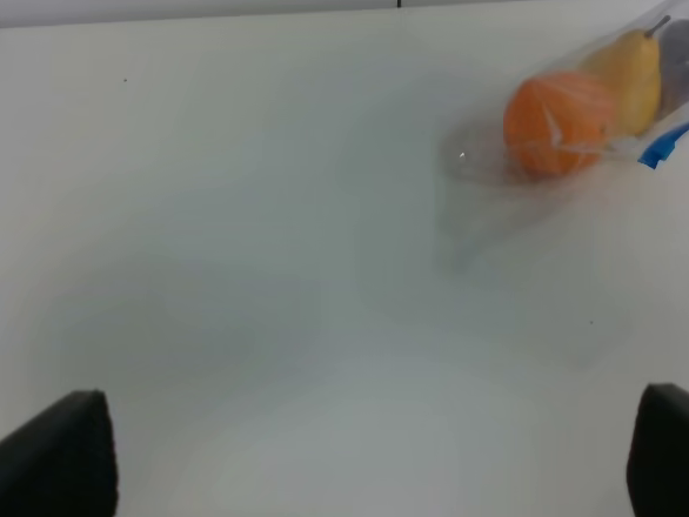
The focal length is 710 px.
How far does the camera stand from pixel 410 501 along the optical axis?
1.083 ft

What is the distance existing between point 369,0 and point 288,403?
0.43 m

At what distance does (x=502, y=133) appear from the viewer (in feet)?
1.70

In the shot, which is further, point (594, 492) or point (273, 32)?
point (273, 32)

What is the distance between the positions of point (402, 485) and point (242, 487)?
0.07 m

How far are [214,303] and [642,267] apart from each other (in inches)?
9.93

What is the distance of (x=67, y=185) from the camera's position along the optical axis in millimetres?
497

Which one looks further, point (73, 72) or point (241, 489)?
point (73, 72)

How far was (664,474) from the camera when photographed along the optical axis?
10.5cm

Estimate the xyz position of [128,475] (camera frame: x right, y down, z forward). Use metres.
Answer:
(-0.103, 0.103, 0.345)

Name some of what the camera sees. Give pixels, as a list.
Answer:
- bag [600,91]

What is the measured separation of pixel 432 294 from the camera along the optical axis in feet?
1.36

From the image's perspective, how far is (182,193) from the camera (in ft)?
1.59

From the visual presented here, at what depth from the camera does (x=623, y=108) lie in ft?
1.51

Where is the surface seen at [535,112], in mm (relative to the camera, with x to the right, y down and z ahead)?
(122, -94, 459)

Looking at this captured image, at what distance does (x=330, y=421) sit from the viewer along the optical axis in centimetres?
36.0

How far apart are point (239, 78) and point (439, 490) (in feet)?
1.24

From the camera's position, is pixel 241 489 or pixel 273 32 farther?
pixel 273 32
